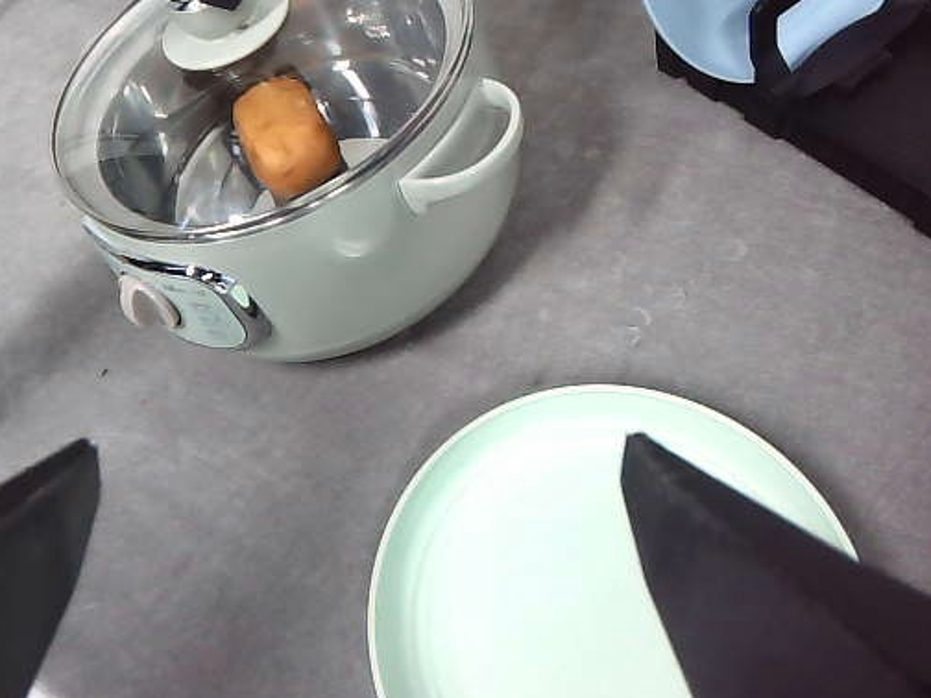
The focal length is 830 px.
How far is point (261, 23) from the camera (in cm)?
42.1
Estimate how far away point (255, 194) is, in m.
0.552
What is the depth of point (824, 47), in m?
0.475
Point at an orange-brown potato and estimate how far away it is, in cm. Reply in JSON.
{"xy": [290, 144], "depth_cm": 46.6}
